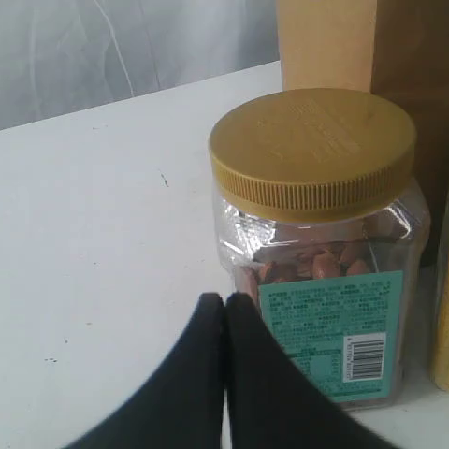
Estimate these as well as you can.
1. Tell me whether the brown paper bag at (351, 42) sits left of the fingers.
no
2. In the end effector's frame, what's the up/down move from the current aim to the brown paper bag at (351, 42)?
up: 65 mm
3. How far off is the brown paper bag at (351, 42) from whoever took this picture?
252 mm
